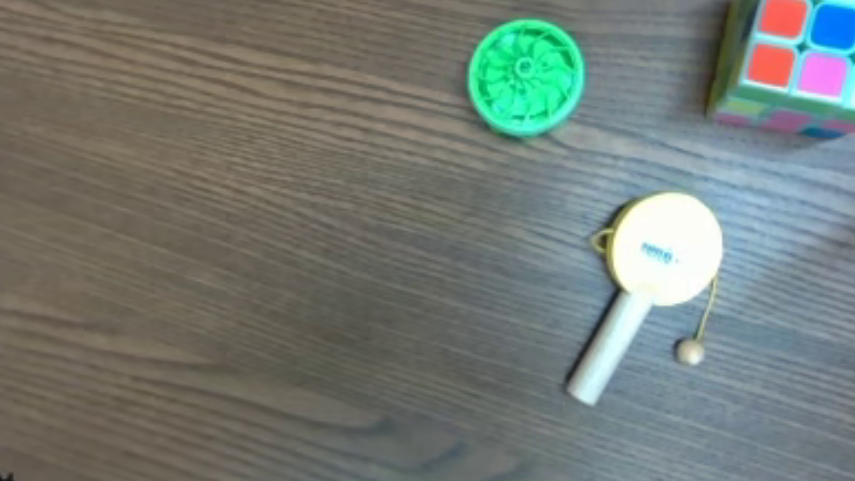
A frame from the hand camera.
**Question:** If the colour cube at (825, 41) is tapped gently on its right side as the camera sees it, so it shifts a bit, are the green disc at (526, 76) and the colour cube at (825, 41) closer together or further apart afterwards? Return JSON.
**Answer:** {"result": "closer together"}

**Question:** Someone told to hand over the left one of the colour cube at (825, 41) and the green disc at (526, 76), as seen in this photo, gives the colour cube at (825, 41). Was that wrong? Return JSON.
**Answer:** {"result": "yes"}

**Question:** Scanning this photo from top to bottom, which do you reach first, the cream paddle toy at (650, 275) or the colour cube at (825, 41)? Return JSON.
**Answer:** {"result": "the colour cube"}

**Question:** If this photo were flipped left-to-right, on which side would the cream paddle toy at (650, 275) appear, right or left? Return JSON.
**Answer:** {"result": "left"}

